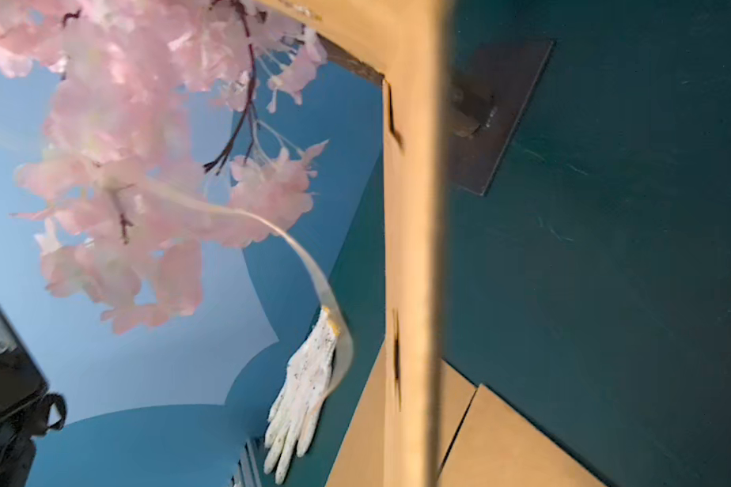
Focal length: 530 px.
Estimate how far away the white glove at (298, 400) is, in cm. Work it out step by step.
Real size ≈ 22.4 cm
Endpoints: (275, 470), (327, 314)
Size in pixels = √((327 - 275)² + (470 - 314)²) = 164 px
Depth = focal length × real size / size in pixels = 530 × 22.4 / 164 = 72.4 cm
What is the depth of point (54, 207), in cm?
31.9
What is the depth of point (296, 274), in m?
0.820
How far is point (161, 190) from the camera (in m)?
0.330
